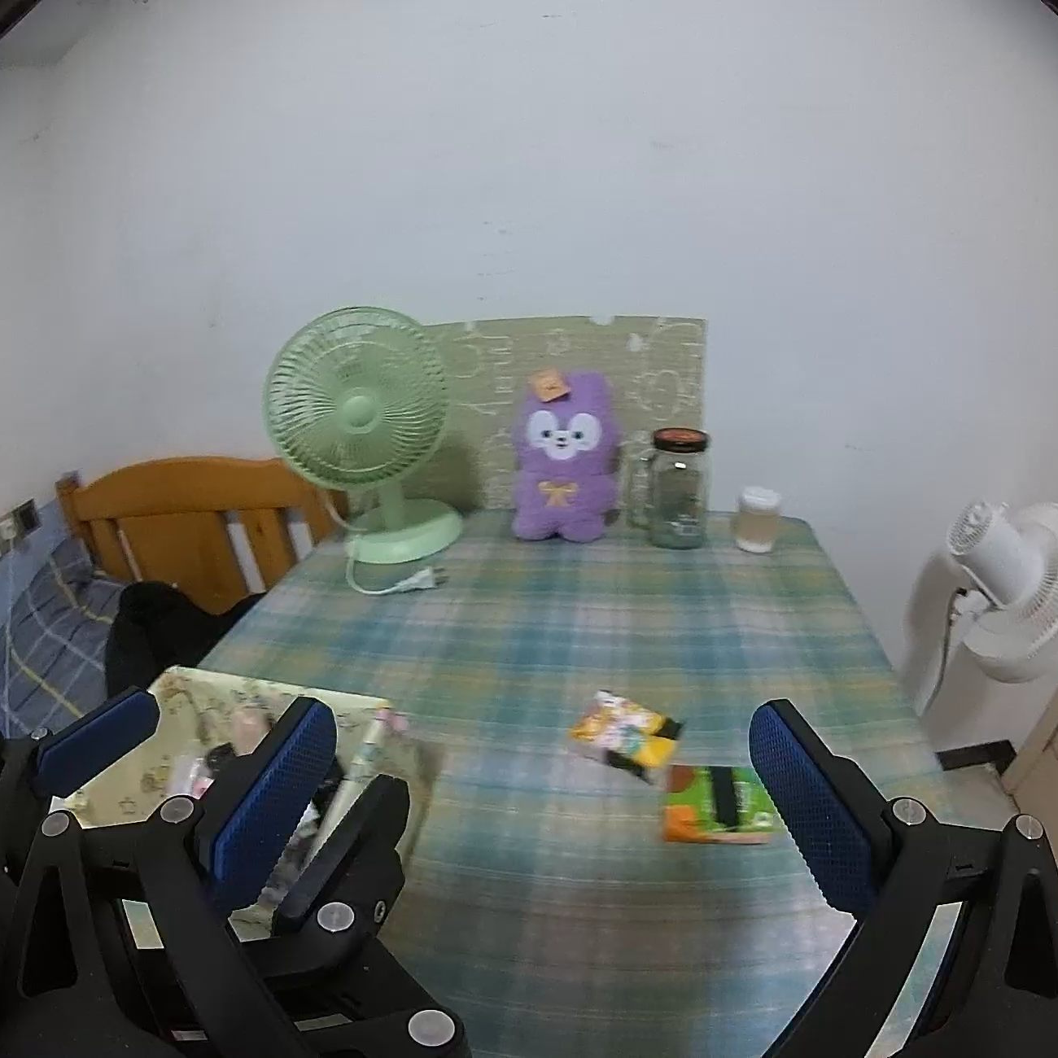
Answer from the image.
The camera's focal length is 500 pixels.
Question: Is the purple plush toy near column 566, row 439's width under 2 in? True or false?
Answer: False.

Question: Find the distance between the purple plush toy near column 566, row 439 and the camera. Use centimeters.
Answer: ~61 cm.

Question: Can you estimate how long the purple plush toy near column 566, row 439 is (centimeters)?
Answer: ~22 cm.

